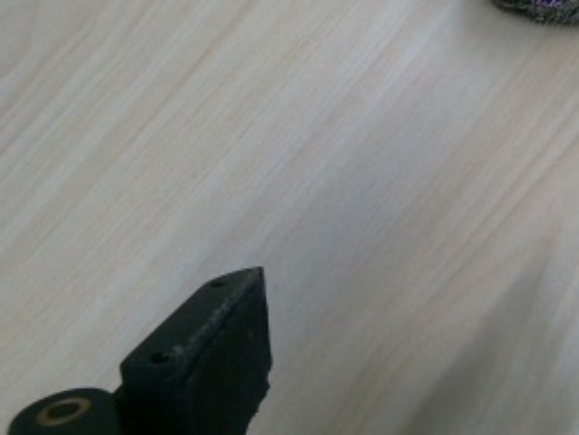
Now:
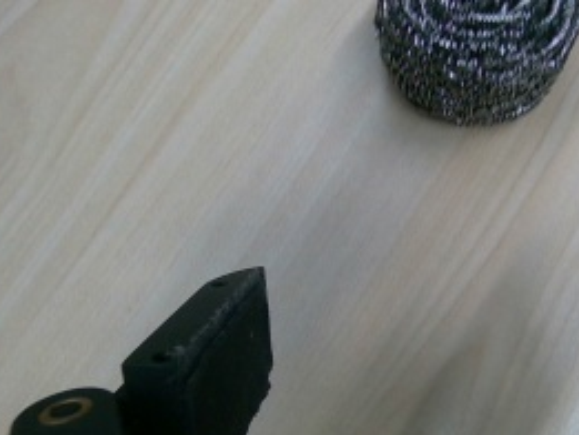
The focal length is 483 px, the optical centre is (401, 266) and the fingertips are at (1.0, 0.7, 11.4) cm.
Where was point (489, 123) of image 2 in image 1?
[572, 22]
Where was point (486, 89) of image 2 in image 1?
out of view
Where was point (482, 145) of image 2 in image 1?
[561, 48]
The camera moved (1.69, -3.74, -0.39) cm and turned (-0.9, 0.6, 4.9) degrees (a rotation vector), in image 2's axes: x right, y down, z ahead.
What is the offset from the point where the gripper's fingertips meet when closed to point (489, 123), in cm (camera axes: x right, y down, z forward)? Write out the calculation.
Match in image 1: (572, 22)
Lens distortion: small
Without the rotation = (572, 22) rotated by (0.9, -0.6, -4.9) degrees = (546, 0)
Shift in y = 0 - 123 = -123 px
Pixels from centre = 0 - 266 = -266 px
Depth = (focal length · move down - pixels from centre · move ahead) / shift = (483 · (-3.74) - (-266) · (-0.39)) / (-123) = (-1806.42 - 103.74) / (-123) = -1910.16 / (-123) = 15.5 cm
Right of the camera = (x - centre x) · depth / focal length = (489 - 401) · 15.5 / 483 = 2.8 cm
Down from the camera = (y - centre y) · depth / focal length = (123 - 266) · 15.5 / 483 = -4.6 cm
Offset = (right, down, depth) - fingertips = (2.8, -4.6, 15.5) - (1.0, 0.7, 11.4) = (1.8, -5.3, 4.1) cm
Between the fingers? no
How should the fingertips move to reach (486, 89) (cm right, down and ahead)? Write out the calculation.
Match in image 1: out of view, so can't triangulate
Depth ≈ 12.8 cm
Right of the camera = (x - centre x) · depth / focal length = (486 - 401) · 12.8 / 483 = 2.3 cm
Down from the camera = (y - centre y) · depth / focal length = (89 - 266) · 12.8 / 483 = -4.7 cm
Offset = (right, down, depth) - fingertips = (2.3, -4.7, 12.8) - (1.0, 0.7, 11.4) = (1.3, -5.4, 1.4) cm
Between the fingers? no
